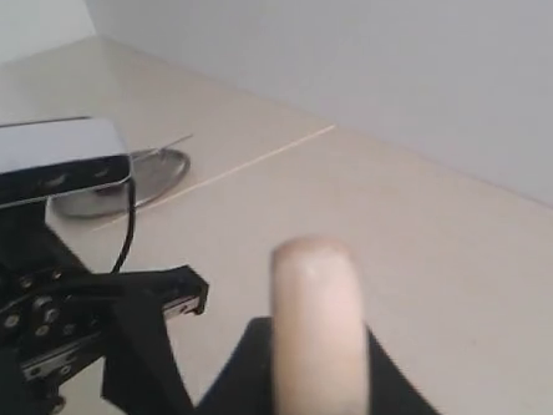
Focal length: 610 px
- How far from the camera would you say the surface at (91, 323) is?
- Its depth is about 27.7 centimeters.
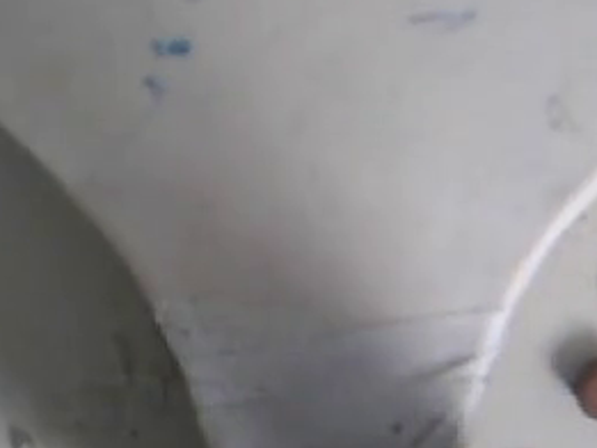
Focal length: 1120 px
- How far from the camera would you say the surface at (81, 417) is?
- Its depth is about 13.1 centimeters.
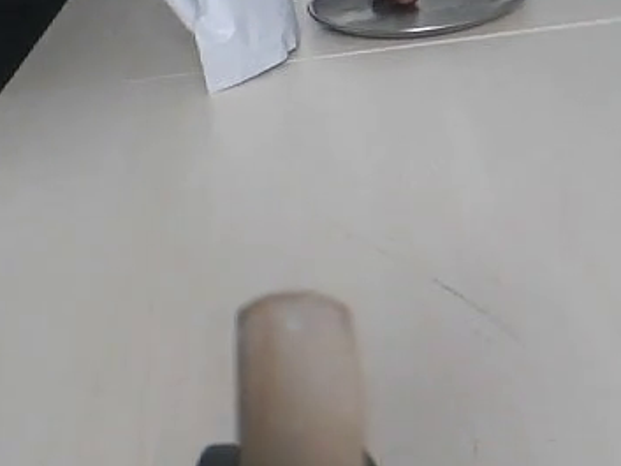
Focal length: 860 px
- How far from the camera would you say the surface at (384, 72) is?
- Its depth is about 71.2 centimeters.
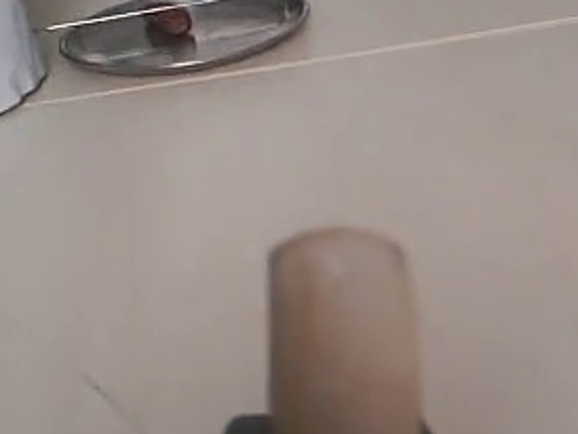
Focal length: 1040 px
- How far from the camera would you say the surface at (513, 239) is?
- Its depth is about 50.9 centimeters.
